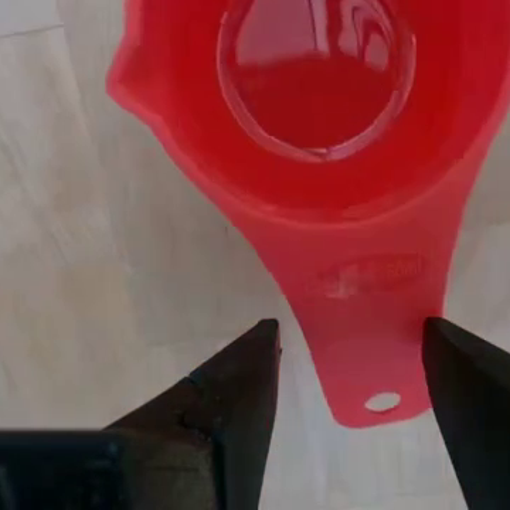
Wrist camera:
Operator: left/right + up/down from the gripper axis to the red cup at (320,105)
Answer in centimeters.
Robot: left: 0.6 cm / up: 5.1 cm
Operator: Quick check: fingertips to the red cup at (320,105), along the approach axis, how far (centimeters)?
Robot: 3.7 cm
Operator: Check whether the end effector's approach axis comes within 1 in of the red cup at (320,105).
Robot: no
